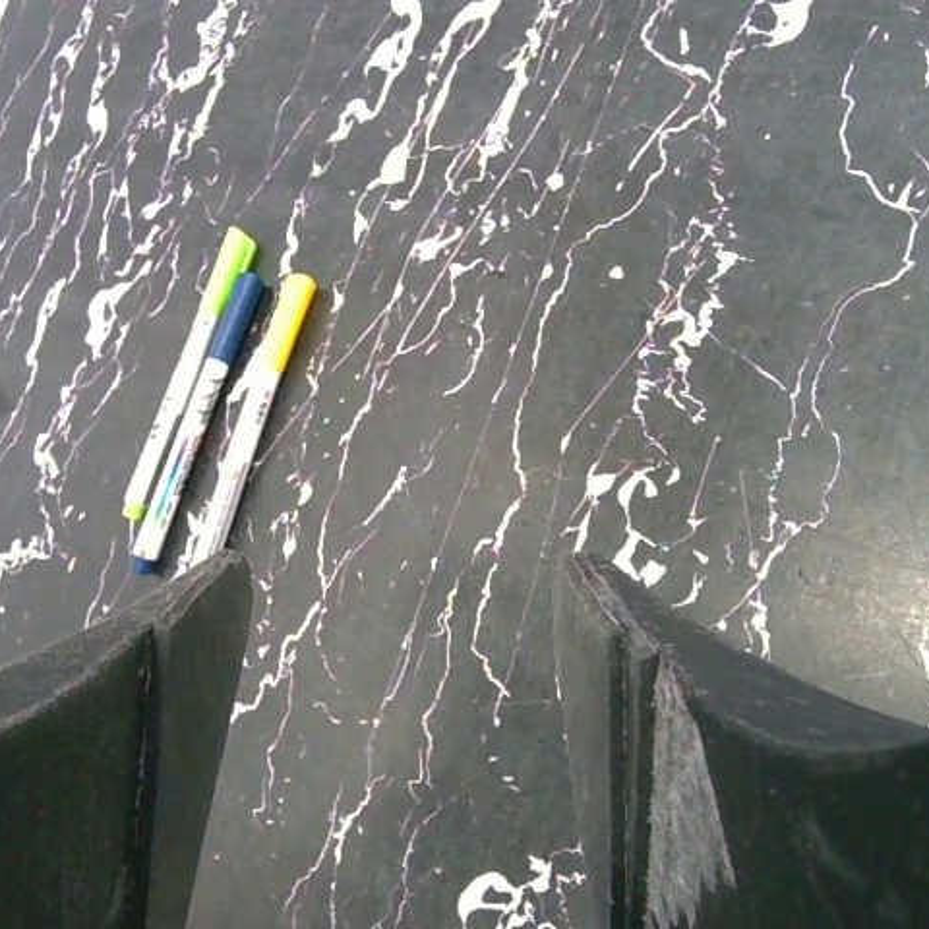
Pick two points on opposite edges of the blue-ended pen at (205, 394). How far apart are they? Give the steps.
True span ~ 14.1 cm
Opposite edges: (137, 572), (252, 276)
Span in pixels = sqrt((252 - 137)**2 + (572 - 276)**2) = 318 px
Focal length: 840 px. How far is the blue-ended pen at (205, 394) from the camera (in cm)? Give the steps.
Depth = focal length * true span / span in pixels = 840 * 14.1 / 318 = 37.2 cm
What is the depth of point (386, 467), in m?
0.318
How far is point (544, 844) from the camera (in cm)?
25.2
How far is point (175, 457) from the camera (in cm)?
36.8
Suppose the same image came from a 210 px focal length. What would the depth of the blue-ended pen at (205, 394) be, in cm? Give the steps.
Depth = focal length * true span / span in pixels = 210 * 14.1 / 318 = 9.3 cm
